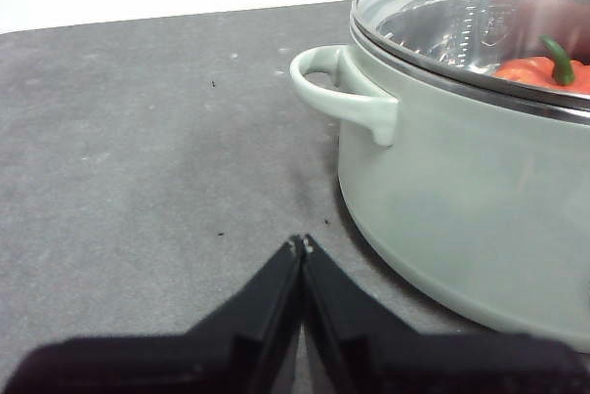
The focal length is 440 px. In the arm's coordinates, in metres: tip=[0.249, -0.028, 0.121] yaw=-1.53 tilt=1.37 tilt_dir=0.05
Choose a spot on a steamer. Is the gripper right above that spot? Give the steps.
Steamer: pixel (469, 209)
Where the gripper would land: below the picture
Gap right in the picture ≈ 0.070 m
Gap up in the picture ≈ 0.049 m
Picture right, in the arm's axes = (cos(yaw), sin(yaw)) = (cos(-1.53), sin(-1.53)) = (0.041, -0.999)
Picture up, in the arm's axes = (-sin(yaw), cos(yaw)) = (0.999, 0.041)
Move = gap right * picture right + gap up * picture up = 0.070 * (0.041, -0.999) + 0.049 * (0.999, 0.041) = (0.052, -0.068) m
Goal = tip + move = (0.249, -0.028) + (0.052, -0.068) = (0.301, -0.096) m
Distance to move = sqrt(0.052^2 + (-0.068)^2) = 0.086 m
Lined up (within 0.02 m)? 0.086 >= 0.02, so no
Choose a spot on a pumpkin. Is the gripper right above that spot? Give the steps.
Pumpkin: pixel (556, 72)
Where the gripper would land: below the picture
Gap right in the picture ≈ 0.138 m
Gap up in the picture ≈ 0.130 m
Picture right, in the arm's axes = (cos(yaw), sin(yaw)) = (cos(-1.53), sin(-1.53)) = (0.041, -0.999)
Picture up, in the arm's axes = (-sin(yaw), cos(yaw)) = (0.999, 0.041)
Move = gap right * picture right + gap up * picture up = 0.138 * (0.041, -0.999) + 0.130 * (0.999, 0.041) = (0.136, -0.133) m
Goal = tip + move = (0.249, -0.028) + (0.136, -0.133) = (0.385, -0.161) m
Distance to move = sqrt(0.136^2 + (-0.133)^2) = 0.190 m
Lined up (within 0.02 m)? 0.190 >= 0.02, so no
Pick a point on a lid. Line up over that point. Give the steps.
Lid: pixel (489, 13)
Where the gripper would land: below the picture
Gap right in the picture ≈ 0.138 m
Gap up in the picture ≈ 0.231 m
Picture right, in the arm's axes = (cos(yaw), sin(yaw)) = (cos(-1.53), sin(-1.53)) = (0.041, -0.999)
Picture up, in the arm's axes = (-sin(yaw), cos(yaw)) = (0.999, 0.041)
Move = gap right * picture right + gap up * picture up = 0.138 * (0.041, -0.999) + 0.231 * (0.999, 0.041) = (0.236, -0.128) m
Goal = tip + move = (0.249, -0.028) + (0.236, -0.128) = (0.485, -0.156) m
Distance to move = sqrt(0.236^2 + (-0.128)^2) = 0.268 m
Already lined up (within 0.02 m)? 0.268 >= 0.02, so no
